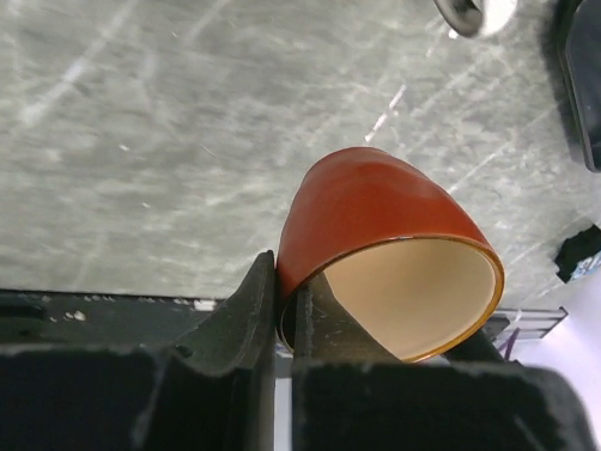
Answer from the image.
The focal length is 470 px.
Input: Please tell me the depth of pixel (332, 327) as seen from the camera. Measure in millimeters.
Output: 87 mm.
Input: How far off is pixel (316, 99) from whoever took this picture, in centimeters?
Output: 28.1 cm.
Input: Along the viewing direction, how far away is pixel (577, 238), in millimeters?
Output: 576 mm.
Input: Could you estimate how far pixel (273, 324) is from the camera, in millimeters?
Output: 89 mm.
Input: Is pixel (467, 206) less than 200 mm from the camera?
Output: No.
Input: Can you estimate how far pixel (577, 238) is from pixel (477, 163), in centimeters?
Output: 28.0 cm.
